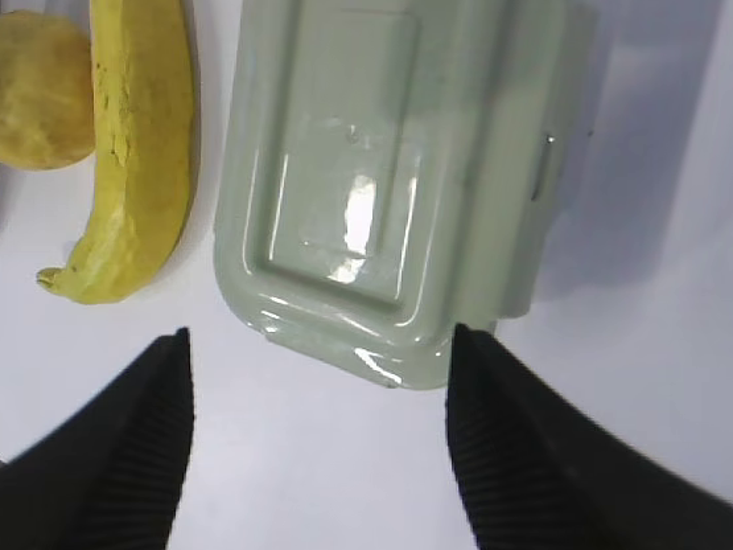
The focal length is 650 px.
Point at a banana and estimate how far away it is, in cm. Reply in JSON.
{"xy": [135, 117], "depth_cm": 27.5}
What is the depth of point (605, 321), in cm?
21.3
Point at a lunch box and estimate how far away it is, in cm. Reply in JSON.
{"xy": [386, 156], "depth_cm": 18.5}
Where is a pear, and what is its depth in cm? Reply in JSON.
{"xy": [9, 111], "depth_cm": 28.8}
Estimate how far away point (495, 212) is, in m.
0.173
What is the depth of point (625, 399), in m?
0.212
